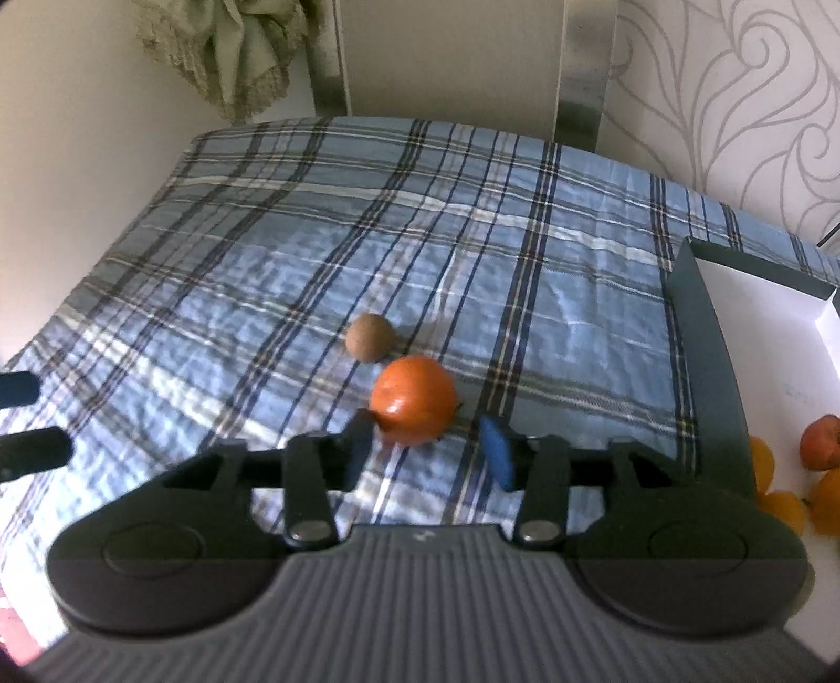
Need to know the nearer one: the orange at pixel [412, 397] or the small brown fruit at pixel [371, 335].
the orange
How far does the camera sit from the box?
20.2 cm
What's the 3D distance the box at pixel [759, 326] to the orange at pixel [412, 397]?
25.1 cm
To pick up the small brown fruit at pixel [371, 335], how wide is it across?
2.6 cm
